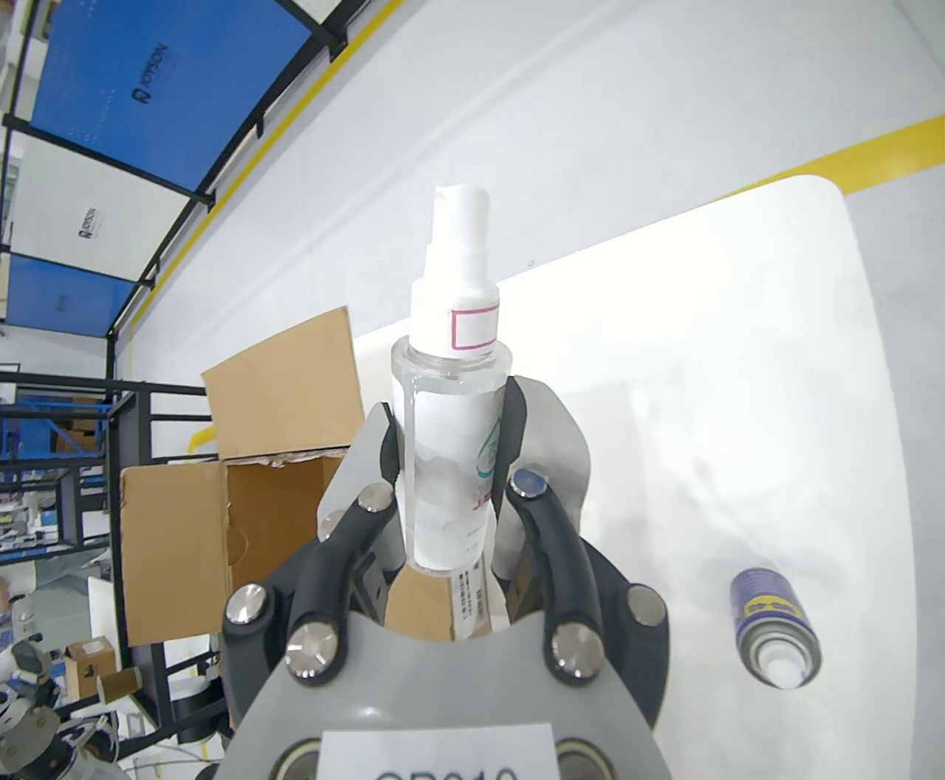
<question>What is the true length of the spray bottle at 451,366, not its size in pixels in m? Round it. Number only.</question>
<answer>0.12</answer>
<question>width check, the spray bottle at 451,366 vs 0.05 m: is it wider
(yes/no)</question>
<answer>no</answer>
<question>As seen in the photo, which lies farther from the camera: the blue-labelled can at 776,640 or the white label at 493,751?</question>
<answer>blue-labelled can</answer>
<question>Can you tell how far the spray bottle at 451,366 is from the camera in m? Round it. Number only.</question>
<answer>0.10</answer>
